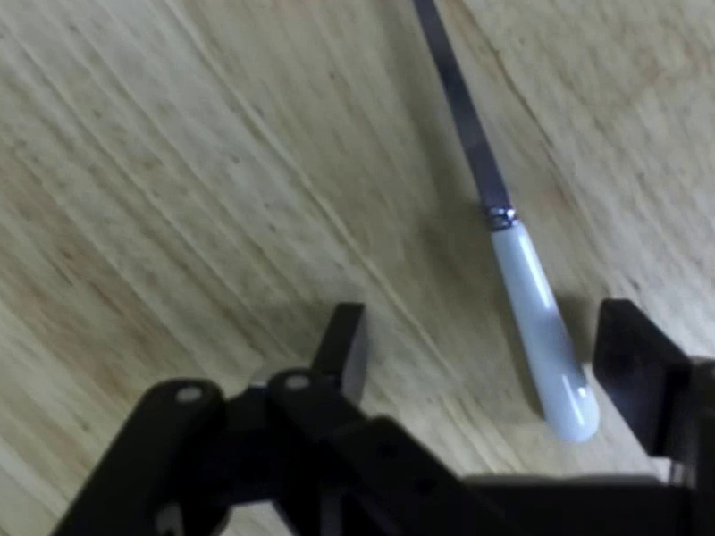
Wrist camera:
Operator: How far is point <240, 92> from me, looking through this camera? No need to be exact. Use a full sentence.
Robot: Looking through the camera, point <240, 92> is about 15 cm away.
Operator: Point <618, 198> is how far from the camera? No need to be exact. Use a full sentence.
Robot: From where the picture was taken, point <618, 198> is about 16 cm away.
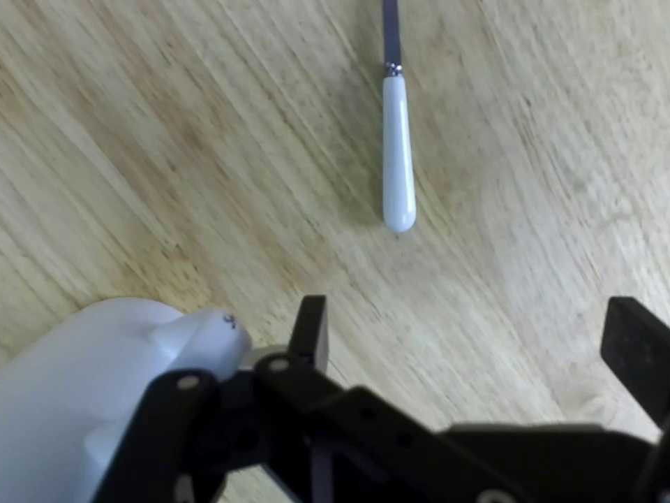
Operator: How far is point <629, 101> from me, looking through this camera? No need to be exact. Use a full sentence.
Robot: Looking through the camera, point <629, 101> is about 21 cm away.
Operator: Point <366, 182> is how far from the camera? No need to be exact. Use a full sentence.
Robot: From where the picture was taken, point <366, 182> is about 21 cm away.
